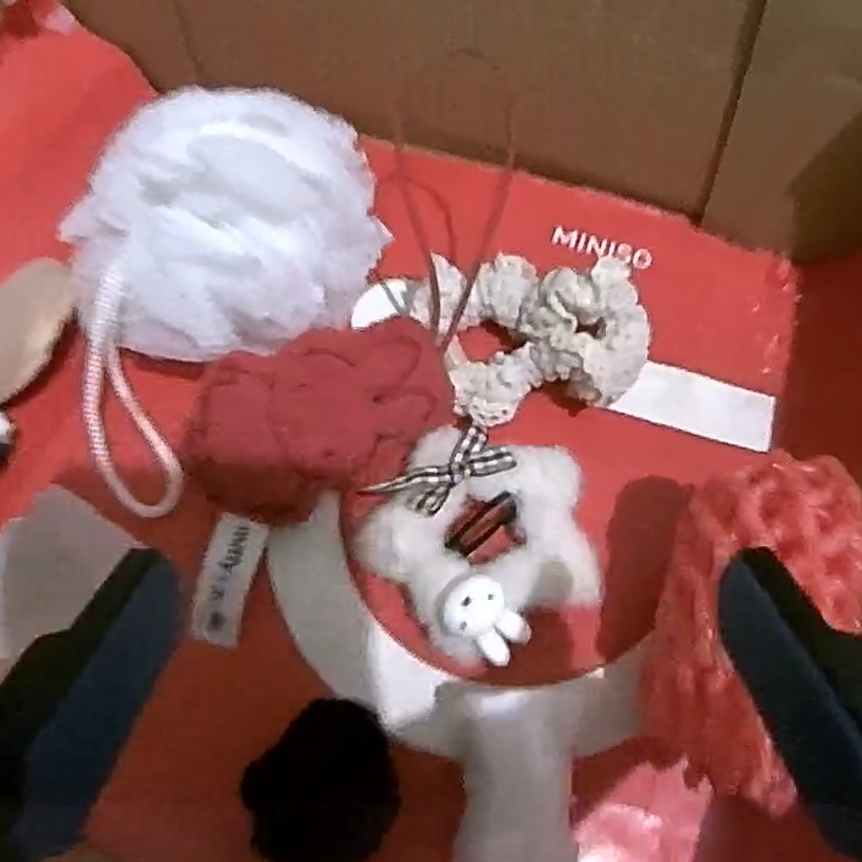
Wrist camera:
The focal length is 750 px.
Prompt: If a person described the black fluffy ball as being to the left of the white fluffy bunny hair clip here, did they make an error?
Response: no

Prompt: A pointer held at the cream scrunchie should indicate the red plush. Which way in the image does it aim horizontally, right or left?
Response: left

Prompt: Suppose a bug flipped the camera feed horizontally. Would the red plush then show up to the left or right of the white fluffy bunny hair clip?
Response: right

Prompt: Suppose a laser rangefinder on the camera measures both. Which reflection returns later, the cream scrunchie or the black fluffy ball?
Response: the cream scrunchie

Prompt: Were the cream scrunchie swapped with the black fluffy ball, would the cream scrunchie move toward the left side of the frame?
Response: yes

